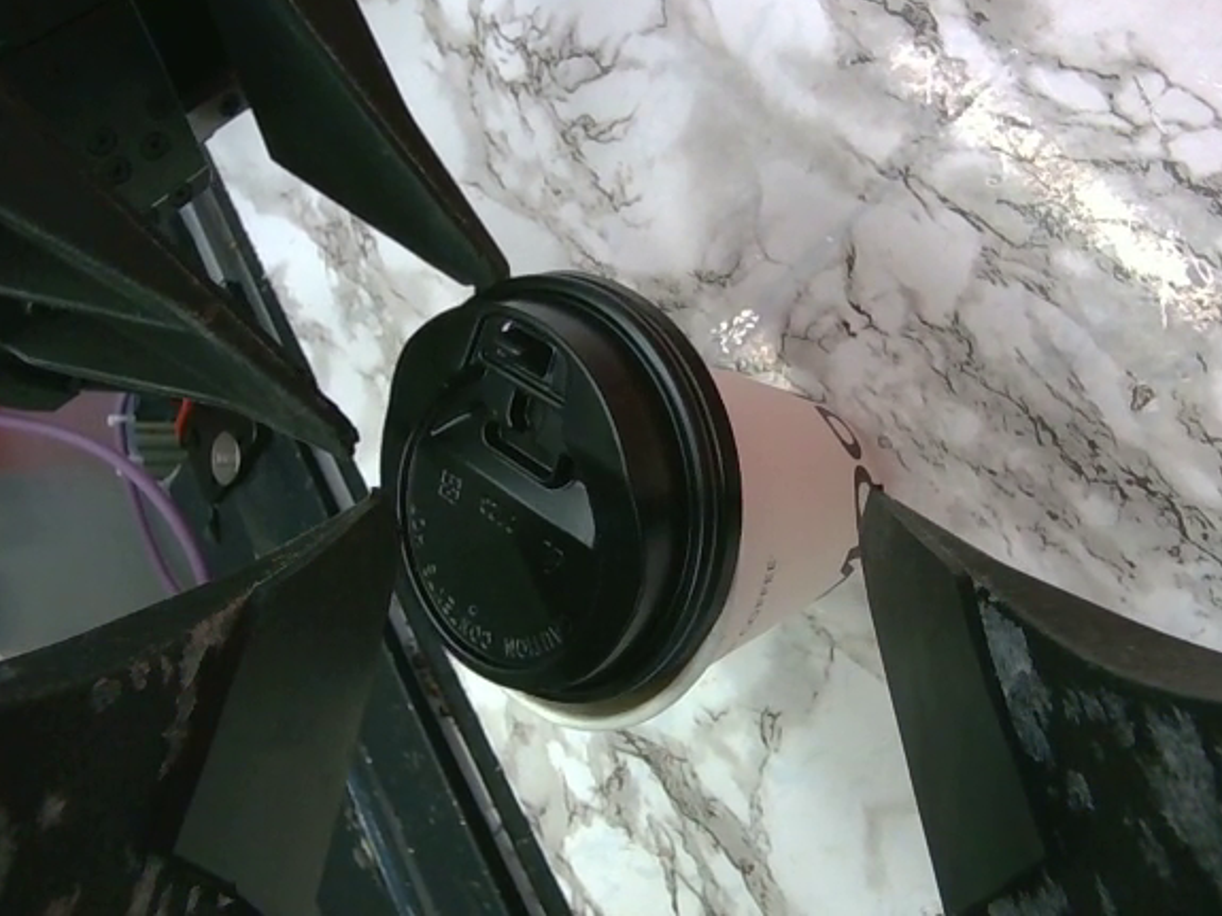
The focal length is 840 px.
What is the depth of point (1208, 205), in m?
0.207
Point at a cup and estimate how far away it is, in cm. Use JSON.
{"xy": [619, 506], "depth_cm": 14.5}
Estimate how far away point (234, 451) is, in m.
0.466
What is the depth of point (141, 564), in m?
0.542
